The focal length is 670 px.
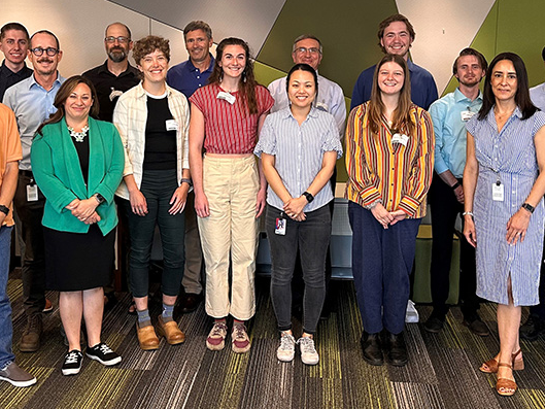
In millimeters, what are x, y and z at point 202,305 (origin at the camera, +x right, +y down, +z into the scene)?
(-480, 693, 4619)

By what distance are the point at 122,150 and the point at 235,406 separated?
4.63 ft

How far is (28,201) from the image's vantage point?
3858 millimetres

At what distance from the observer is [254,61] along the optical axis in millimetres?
5608

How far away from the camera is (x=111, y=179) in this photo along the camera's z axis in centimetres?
342

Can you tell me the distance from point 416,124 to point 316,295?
1066 millimetres

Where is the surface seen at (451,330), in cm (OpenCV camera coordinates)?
(112, 79, 418)

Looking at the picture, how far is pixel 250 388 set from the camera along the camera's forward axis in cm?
328

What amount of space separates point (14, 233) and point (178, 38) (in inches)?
80.3

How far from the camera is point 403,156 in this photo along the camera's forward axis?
3.38 metres

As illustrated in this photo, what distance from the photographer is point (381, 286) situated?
362 cm

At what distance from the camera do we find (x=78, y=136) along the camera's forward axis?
3.35m

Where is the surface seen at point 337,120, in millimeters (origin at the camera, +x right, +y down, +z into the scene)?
(410, -532, 4224)

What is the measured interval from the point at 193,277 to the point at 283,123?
59.4 inches

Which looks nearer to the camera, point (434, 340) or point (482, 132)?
point (482, 132)

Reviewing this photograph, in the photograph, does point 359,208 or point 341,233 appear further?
point 341,233

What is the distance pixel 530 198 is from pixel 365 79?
1394 millimetres

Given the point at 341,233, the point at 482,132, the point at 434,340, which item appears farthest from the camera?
the point at 341,233

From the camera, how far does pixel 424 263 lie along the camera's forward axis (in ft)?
15.3

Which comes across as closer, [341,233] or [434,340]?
[434,340]

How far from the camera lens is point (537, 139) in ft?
10.3

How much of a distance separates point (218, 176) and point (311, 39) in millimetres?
1462

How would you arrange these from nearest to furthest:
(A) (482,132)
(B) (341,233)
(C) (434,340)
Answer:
(A) (482,132), (C) (434,340), (B) (341,233)
